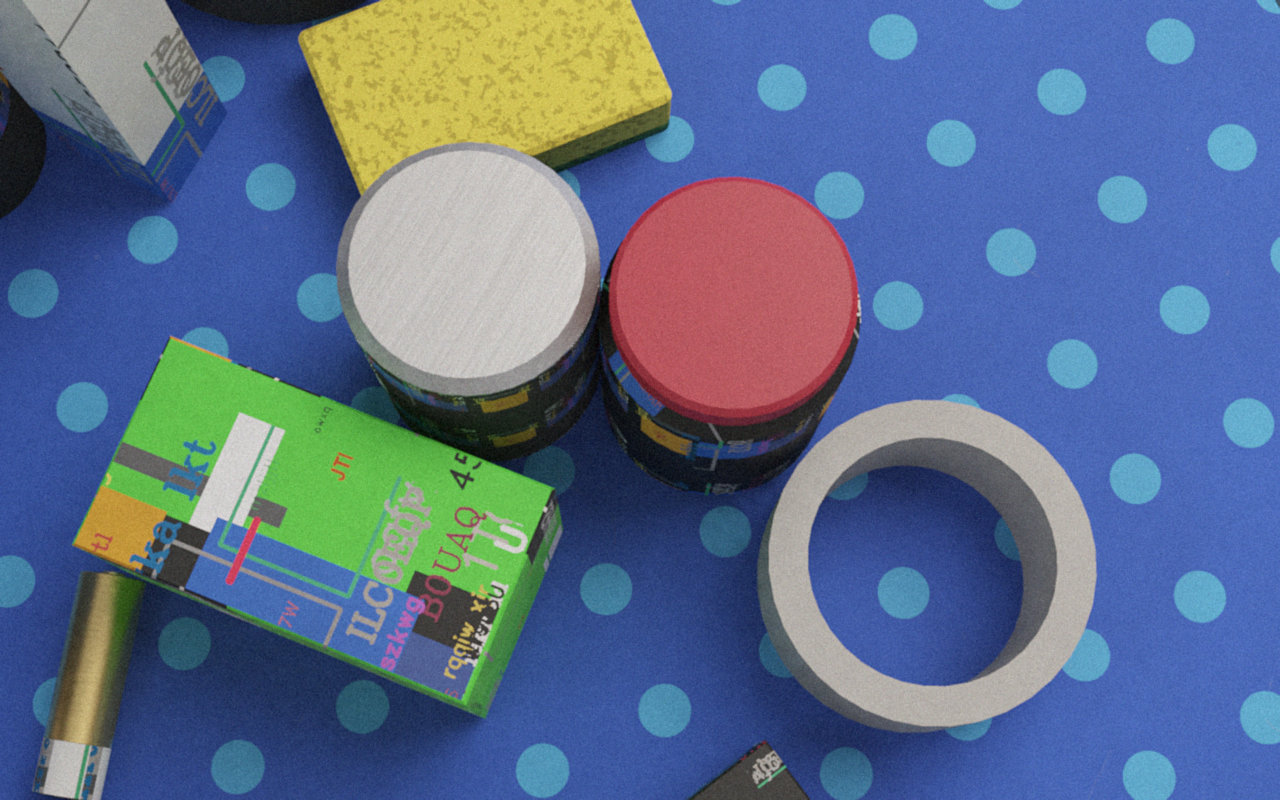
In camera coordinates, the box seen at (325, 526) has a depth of 529 mm.
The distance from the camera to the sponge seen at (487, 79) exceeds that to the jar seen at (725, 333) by 110 mm.
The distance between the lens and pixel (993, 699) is 555 mm.
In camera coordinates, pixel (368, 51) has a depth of 617 mm.
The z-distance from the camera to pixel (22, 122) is 613 mm.
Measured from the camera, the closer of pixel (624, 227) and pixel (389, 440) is pixel (389, 440).
